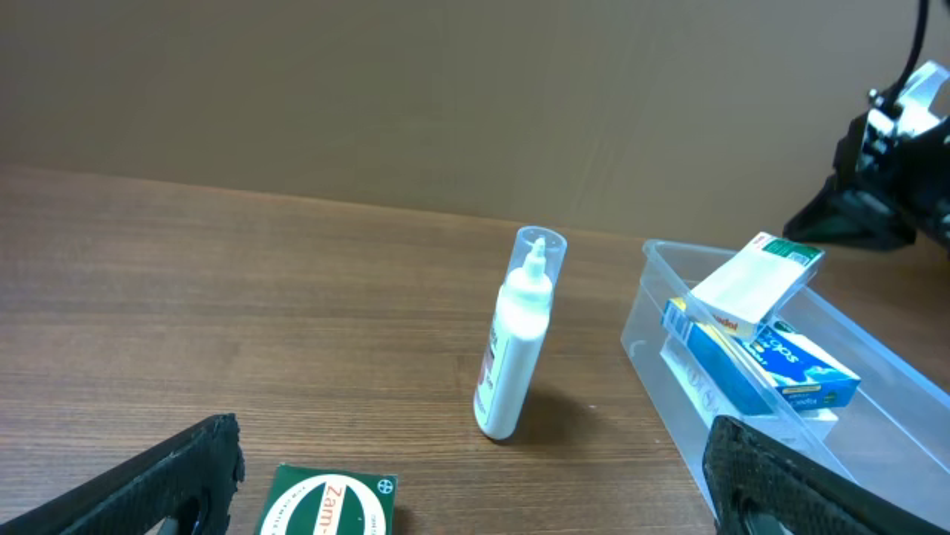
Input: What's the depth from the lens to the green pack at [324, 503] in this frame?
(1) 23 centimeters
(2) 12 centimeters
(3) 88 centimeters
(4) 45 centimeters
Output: 1
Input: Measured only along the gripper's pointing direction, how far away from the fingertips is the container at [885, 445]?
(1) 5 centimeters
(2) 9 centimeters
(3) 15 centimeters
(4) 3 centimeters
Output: 3
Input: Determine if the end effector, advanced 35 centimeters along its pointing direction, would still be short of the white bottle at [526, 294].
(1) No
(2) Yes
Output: 1
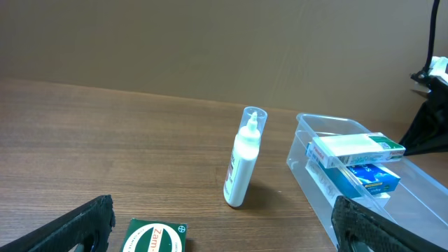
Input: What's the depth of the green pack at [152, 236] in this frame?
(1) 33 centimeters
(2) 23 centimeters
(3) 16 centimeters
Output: 2
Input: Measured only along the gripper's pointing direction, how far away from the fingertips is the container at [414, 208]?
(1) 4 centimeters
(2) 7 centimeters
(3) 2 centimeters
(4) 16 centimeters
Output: 4
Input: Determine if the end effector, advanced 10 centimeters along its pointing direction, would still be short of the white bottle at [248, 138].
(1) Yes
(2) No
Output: 1
